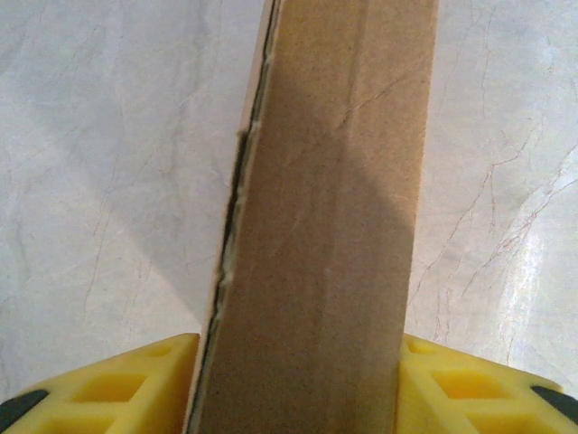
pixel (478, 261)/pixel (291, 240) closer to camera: pixel (291, 240)
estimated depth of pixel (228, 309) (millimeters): 66
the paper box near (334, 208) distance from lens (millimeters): 72
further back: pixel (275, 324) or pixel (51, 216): pixel (51, 216)
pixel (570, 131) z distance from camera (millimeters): 220
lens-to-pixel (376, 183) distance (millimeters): 74
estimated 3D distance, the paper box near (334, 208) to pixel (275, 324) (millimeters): 25
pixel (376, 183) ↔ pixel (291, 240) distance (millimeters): 22
